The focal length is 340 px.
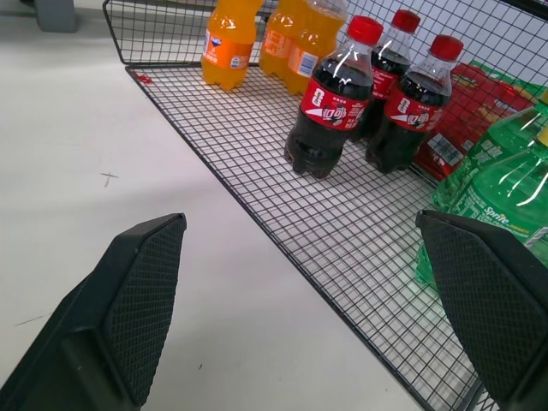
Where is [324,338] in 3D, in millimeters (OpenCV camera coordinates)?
(37, 93, 236)

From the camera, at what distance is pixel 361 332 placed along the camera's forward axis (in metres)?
0.25

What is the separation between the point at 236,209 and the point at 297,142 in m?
0.10

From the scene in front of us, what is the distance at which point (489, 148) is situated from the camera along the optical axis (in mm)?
334

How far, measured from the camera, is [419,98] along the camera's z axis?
36.3cm

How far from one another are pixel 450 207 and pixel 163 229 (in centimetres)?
25.6

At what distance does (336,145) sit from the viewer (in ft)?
1.15

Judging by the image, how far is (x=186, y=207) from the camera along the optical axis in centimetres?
28.5

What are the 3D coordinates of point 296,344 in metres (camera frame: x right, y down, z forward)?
(0.017, 0.093, 0.226)

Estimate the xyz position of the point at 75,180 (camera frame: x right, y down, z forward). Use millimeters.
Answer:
(-156, -20, 269)

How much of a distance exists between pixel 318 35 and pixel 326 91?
0.19 meters

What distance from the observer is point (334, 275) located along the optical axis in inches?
11.20

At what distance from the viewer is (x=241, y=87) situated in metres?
0.48

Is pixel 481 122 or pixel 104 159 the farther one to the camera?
pixel 481 122

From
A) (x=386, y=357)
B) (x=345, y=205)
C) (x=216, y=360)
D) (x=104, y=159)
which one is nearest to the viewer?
(x=216, y=360)

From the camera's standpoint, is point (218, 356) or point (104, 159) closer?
point (218, 356)

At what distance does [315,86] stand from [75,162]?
8.79 inches

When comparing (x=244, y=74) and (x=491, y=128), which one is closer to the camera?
(x=491, y=128)

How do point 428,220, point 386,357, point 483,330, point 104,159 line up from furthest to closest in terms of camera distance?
point 104,159
point 386,357
point 428,220
point 483,330

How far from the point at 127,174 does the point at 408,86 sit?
300 mm

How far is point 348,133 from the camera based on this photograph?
345mm

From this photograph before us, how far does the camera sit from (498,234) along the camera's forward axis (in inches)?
2.94
